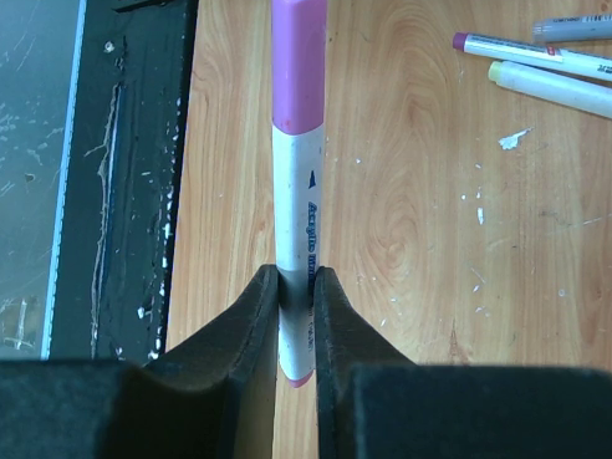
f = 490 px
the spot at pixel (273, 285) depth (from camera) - 12.8 centimetres
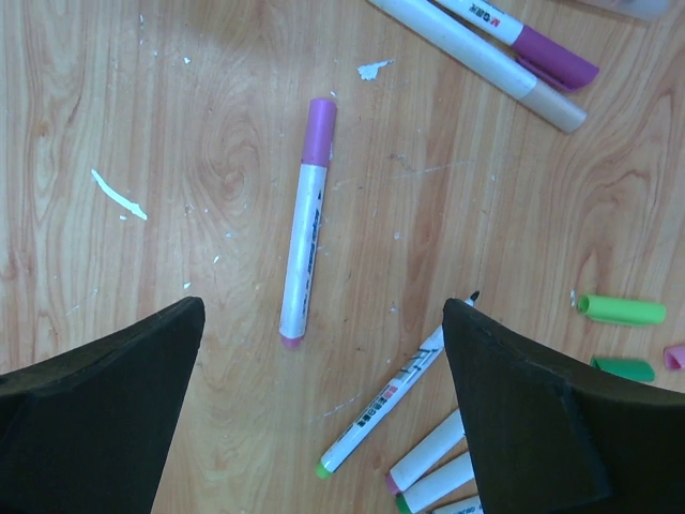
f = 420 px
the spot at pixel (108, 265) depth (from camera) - 21.1 centimetres
